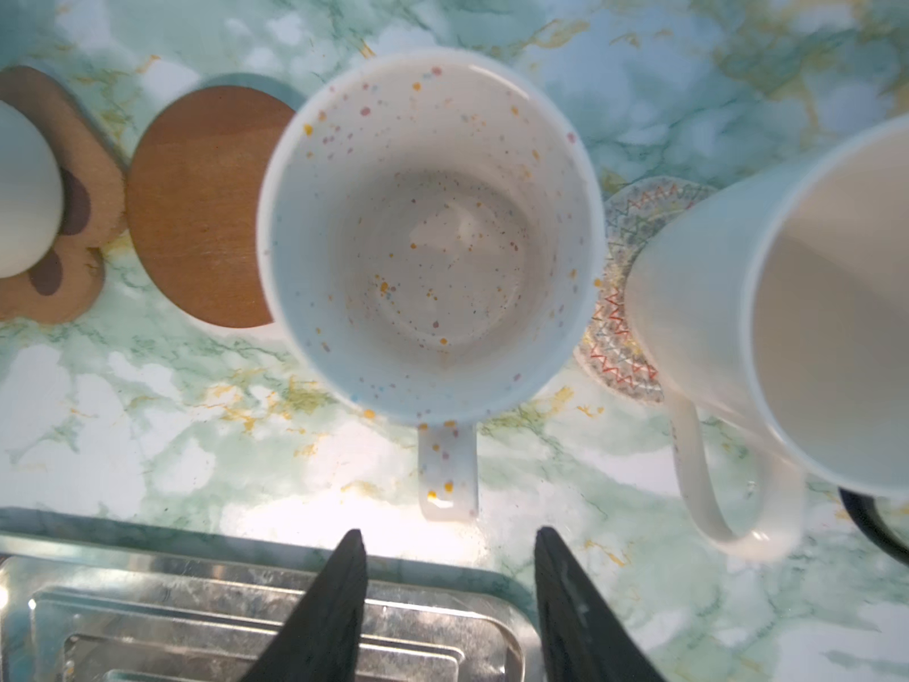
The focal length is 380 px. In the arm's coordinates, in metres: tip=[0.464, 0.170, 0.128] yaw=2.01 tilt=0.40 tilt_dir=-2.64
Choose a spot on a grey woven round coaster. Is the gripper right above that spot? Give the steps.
Grey woven round coaster: pixel (651, 202)
Where the gripper would land: (442, 511)
Gap right in the image ~ 0.099 m
Gap up in the image ~ 0.104 m
Image right, in the arm's axes = (cos(yaw), sin(yaw)) = (cos(2.01), sin(2.01)) = (-0.425, 0.905)
Image up, in the arm's axes = (-sin(yaw), cos(yaw)) = (-0.905, -0.425)
Move = gap right * image right + gap up * image up = 0.099 * (-0.425, 0.905) + 0.104 * (-0.905, -0.425) = (-0.136, 0.045) m
Goal = tip + move = (0.464, 0.170) + (-0.136, 0.045) = (0.328, 0.215) m
Distance to move = sqrt((-0.136)**2 + 0.045**2) = 0.143 m
Lined up (within 0.02 m)? 0.143 >= 0.02, so no
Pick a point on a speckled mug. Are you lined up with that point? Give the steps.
Speckled mug: pixel (431, 242)
Where the gripper would land: (442, 511)
Gap right in the image ~ -0.008 m
Gap up in the image ~ 0.086 m
Image right, in the arm's axes = (cos(yaw), sin(yaw)) = (cos(2.01), sin(2.01)) = (-0.425, 0.905)
Image up, in the arm's axes = (-sin(yaw), cos(yaw)) = (-0.905, -0.425)
Move = gap right * image right + gap up * image up = -0.008 * (-0.425, 0.905) + 0.086 * (-0.905, -0.425) = (-0.074, -0.044) m
Goal = tip + move = (0.464, 0.170) + (-0.074, -0.044) = (0.390, 0.126) m
Distance to move = sqrt((-0.074)**2 + (-0.044)**2) = 0.086 m
Lined up (within 0.02 m)? 0.086 >= 0.02, so no
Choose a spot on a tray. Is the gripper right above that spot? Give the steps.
Tray: pixel (56, 609)
Where the gripper would land: (442, 511)
Gap right in the image ~ -0.234 m
Gap up in the image ~ -0.114 m
Image right, in the arm's axes = (cos(yaw), sin(yaw)) = (cos(2.01), sin(2.01)) = (-0.425, 0.905)
Image up, in the arm's axes = (-sin(yaw), cos(yaw)) = (-0.905, -0.425)
Move = gap right * image right + gap up * image up = -0.234 * (-0.425, 0.905) + (-0.114) * (-0.905, -0.425) = (0.203, -0.163) m
Goal = tip + move = (0.464, 0.170) + (0.203, -0.163) = (0.667, 0.007) m
Distance to move = sqrt(0.203**2 + (-0.163)**2) = 0.260 m
Lined up (within 0.02 m)? 0.260 >= 0.02, so no
